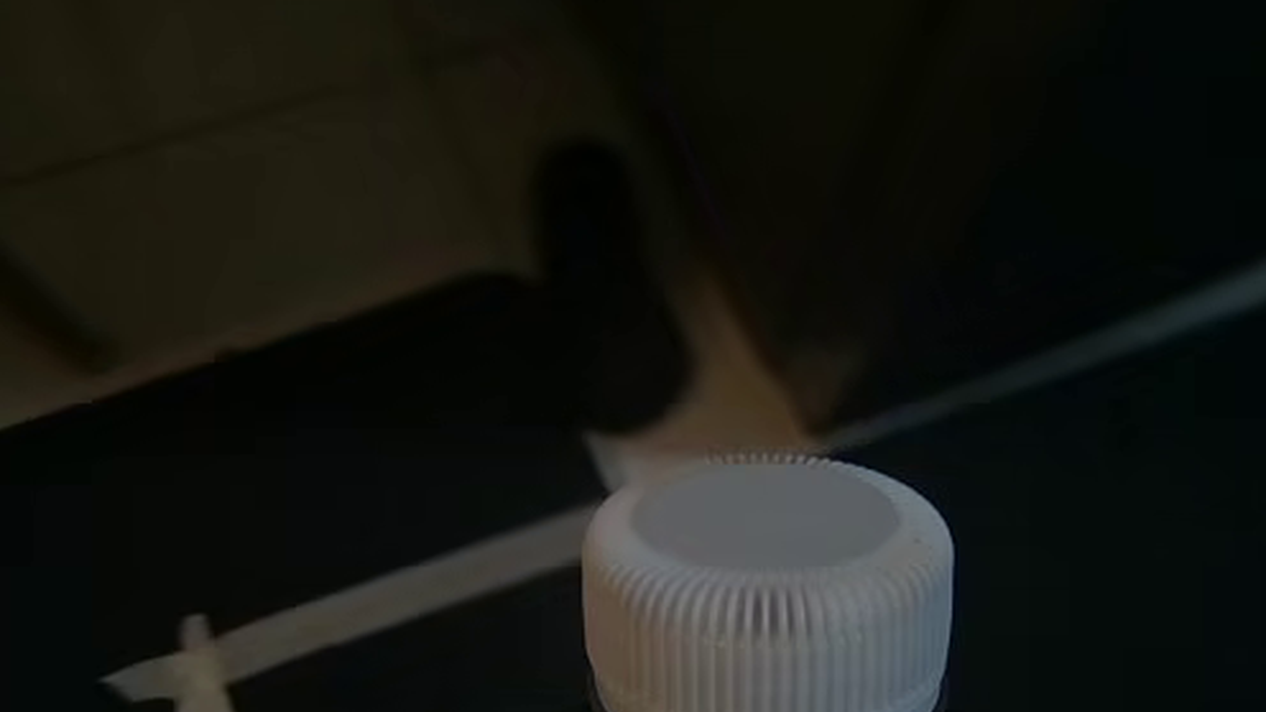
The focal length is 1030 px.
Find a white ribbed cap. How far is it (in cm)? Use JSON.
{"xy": [769, 595], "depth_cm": 7.0}
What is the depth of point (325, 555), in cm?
58.0
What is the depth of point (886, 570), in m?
0.07
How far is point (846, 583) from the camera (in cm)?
7.0
